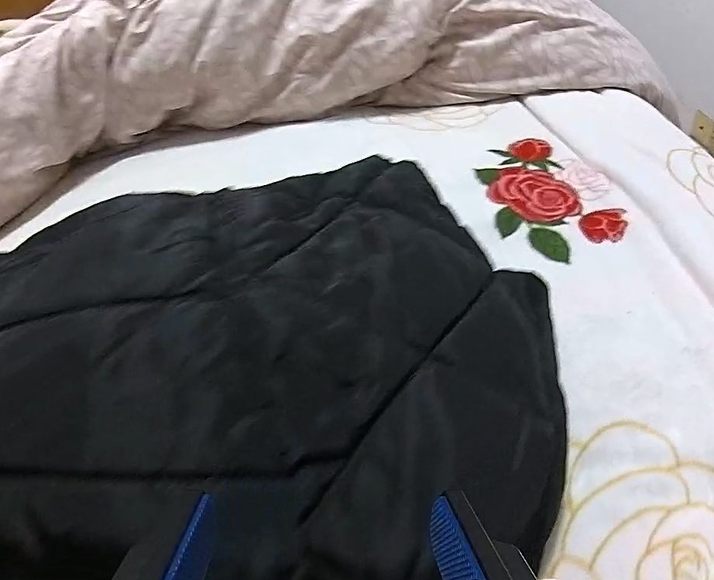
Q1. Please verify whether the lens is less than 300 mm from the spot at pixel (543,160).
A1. no

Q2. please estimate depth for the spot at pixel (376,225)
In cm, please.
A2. 24.8 cm

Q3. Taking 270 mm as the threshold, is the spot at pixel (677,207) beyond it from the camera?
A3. yes

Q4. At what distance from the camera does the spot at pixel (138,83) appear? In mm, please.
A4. 542 mm

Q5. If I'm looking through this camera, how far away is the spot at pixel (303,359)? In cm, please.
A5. 19.2 cm

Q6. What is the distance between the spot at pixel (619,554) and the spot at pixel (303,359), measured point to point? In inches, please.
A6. 7.5 in

